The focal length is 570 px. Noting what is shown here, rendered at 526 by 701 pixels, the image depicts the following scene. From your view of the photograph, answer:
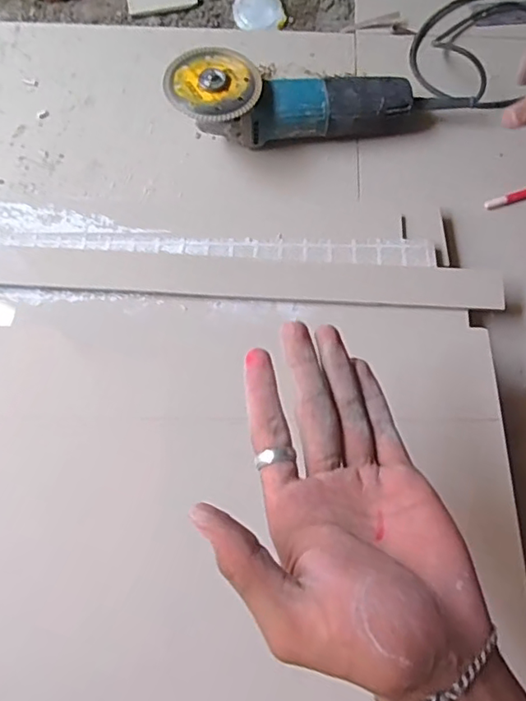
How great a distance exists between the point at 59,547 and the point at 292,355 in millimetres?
684

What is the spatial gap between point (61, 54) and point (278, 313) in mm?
451

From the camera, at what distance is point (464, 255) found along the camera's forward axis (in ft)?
1.913

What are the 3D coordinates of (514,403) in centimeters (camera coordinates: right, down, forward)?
(23.7, 4.7, 53.1)

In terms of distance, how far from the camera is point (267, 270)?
538mm

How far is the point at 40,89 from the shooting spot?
66.6cm

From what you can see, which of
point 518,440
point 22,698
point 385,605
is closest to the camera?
point 385,605

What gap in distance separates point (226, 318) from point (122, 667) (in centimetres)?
54.3

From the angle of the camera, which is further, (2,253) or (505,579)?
(2,253)

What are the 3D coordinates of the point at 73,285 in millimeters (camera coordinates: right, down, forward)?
(-180, -64, 542)

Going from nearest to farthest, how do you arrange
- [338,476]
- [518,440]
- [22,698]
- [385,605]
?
[385,605]
[338,476]
[518,440]
[22,698]

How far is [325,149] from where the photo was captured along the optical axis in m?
0.632

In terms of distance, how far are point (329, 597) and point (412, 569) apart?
0.047 meters

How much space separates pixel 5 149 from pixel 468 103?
535 millimetres

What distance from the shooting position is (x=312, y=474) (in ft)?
0.995

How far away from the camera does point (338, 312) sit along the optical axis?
535 mm

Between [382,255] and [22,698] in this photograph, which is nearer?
[382,255]

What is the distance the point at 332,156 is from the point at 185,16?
32.8cm

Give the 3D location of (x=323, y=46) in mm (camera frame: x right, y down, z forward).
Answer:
(77, -387, 678)

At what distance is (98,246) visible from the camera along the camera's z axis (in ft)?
1.810

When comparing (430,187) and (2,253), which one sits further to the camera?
(430,187)

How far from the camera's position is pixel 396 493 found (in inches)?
11.76

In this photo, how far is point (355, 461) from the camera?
0.307 meters
